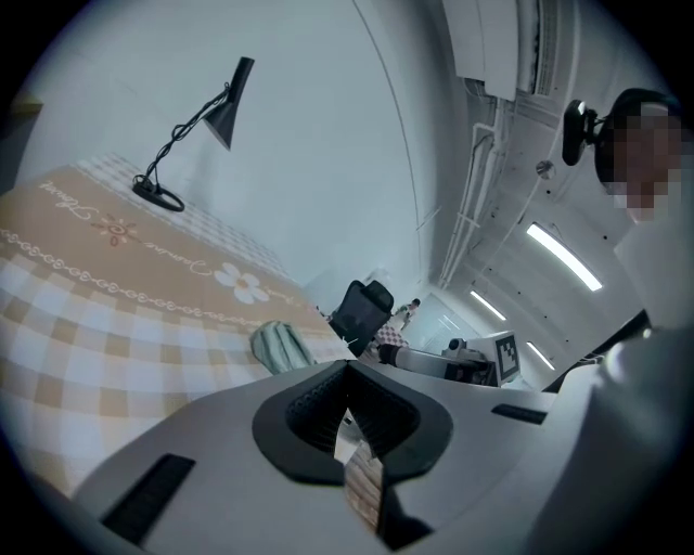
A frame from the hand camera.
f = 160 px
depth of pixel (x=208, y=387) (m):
0.16
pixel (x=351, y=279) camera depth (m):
1.74
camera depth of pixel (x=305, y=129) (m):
0.62
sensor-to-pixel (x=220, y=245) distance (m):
0.48
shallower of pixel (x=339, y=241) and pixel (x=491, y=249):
pixel (x=339, y=241)
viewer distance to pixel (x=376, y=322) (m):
1.30
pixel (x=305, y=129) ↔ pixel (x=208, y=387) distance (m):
0.97
